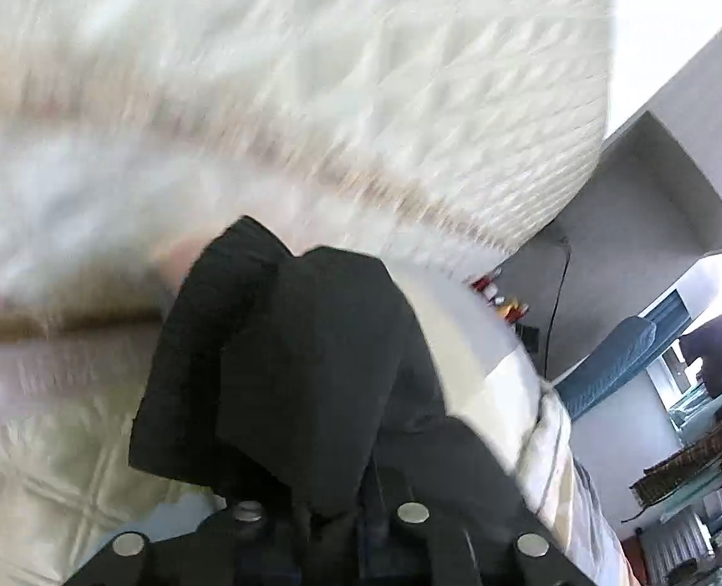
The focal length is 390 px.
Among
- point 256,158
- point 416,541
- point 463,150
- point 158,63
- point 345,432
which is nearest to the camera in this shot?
point 416,541

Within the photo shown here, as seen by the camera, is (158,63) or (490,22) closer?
(158,63)

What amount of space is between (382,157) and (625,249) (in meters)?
1.26

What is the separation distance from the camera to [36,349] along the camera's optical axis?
0.19 m

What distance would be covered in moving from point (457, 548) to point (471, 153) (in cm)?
34.0

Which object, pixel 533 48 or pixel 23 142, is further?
pixel 533 48

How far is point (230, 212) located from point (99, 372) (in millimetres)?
149

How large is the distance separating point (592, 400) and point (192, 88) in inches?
42.67

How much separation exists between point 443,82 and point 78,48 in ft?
0.71

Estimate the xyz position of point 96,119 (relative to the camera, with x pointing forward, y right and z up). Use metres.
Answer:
(0.119, -0.104, 0.074)

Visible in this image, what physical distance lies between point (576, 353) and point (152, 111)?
1.38 meters

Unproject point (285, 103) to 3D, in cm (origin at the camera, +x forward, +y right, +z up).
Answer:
(17.8, -3.6, 9.7)

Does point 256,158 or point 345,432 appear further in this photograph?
point 256,158

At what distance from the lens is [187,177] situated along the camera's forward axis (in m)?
0.18

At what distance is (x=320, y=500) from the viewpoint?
8.0 centimetres

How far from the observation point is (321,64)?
170 millimetres

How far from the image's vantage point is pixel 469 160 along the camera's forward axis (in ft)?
1.14

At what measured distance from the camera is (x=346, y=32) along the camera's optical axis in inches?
6.36

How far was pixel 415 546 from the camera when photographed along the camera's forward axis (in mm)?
65

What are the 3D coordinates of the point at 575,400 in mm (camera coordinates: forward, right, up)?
(911, 587, -272)

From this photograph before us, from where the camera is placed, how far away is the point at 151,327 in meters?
0.28

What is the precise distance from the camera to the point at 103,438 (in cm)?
20.4

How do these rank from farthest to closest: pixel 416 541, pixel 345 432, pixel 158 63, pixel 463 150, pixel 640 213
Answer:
pixel 640 213 > pixel 463 150 > pixel 158 63 > pixel 345 432 > pixel 416 541
